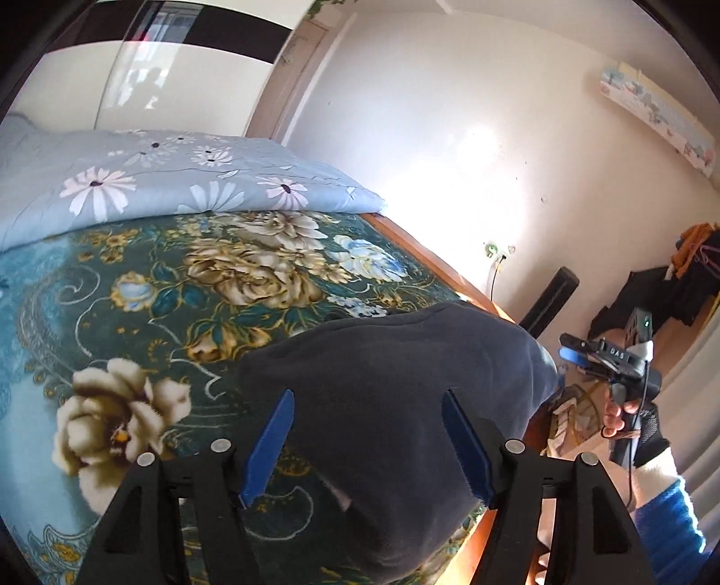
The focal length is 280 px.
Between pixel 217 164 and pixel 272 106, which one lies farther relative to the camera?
pixel 272 106

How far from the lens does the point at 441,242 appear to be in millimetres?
1901

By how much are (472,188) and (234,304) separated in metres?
1.834

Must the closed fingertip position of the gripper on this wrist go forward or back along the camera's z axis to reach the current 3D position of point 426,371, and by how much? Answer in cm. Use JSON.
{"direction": "forward", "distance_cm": 11.1}

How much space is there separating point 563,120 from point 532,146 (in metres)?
0.335

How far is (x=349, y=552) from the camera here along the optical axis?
17.5cm

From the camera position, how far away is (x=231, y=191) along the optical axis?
502 mm

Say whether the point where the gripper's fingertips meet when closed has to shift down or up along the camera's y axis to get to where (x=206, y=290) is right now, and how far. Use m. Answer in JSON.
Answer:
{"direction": "up", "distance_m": 0.071}

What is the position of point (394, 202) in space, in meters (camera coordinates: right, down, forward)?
(0.243, -0.924, 2.095)

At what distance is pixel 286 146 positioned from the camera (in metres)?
2.878

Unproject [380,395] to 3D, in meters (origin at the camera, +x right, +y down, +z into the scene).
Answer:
(0.011, 0.058, 0.197)

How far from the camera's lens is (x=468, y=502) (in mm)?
166

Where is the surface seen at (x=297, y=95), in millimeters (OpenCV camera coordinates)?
(-836, -2727, 2526)

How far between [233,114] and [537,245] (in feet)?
6.940

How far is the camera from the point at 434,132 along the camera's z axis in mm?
1734

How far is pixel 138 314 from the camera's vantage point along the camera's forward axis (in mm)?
252

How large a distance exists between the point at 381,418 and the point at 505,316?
0.700 metres

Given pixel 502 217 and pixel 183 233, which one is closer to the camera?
pixel 183 233

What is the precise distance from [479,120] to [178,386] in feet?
7.157

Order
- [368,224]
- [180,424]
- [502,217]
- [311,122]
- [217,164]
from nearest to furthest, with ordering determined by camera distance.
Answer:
[180,424], [217,164], [368,224], [502,217], [311,122]

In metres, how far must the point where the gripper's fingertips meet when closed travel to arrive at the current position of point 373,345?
0.118

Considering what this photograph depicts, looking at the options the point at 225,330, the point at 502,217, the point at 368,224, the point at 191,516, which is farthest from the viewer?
the point at 502,217

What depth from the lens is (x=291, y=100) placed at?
8.449 feet

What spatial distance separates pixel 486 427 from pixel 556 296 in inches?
58.63

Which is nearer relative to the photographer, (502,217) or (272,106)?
(502,217)

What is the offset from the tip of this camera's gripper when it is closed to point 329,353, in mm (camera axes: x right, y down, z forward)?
(-30, -4, 99)

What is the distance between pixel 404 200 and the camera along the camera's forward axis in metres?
2.034
